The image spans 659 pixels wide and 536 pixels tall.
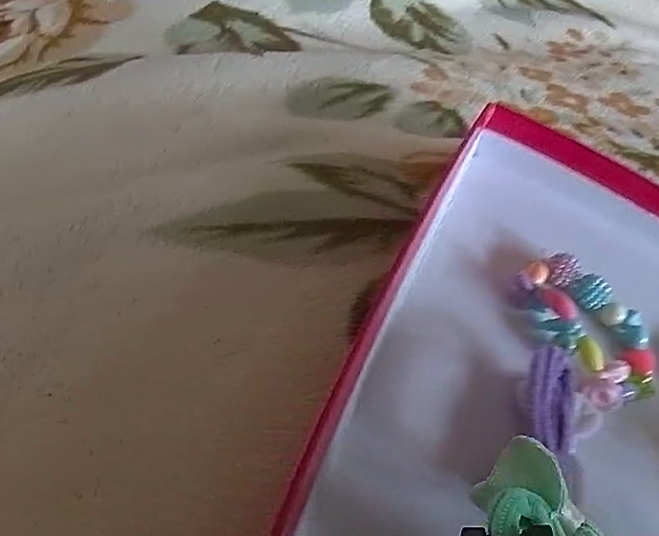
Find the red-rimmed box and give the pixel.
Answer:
(342, 438)

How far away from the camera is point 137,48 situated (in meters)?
0.304

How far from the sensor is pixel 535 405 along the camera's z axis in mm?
162

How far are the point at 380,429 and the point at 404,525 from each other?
28 millimetres

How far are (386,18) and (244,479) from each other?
301 millimetres

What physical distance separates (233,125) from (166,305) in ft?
0.356

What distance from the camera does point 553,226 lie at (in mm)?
232

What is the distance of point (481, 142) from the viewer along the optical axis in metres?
0.248

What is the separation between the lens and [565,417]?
0.524ft

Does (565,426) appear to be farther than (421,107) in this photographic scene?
No

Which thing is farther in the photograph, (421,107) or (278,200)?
(421,107)

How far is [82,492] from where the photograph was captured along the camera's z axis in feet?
0.466

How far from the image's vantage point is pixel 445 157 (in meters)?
0.259

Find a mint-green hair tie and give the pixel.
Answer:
(544, 516)

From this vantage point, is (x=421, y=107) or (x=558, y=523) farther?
(x=421, y=107)

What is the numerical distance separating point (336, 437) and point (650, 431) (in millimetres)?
109

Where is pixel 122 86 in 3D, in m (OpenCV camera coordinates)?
(-0.107, -0.092, 0.276)

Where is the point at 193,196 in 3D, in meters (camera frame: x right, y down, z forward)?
(-0.052, -0.028, 0.221)

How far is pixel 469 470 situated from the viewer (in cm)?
15.7
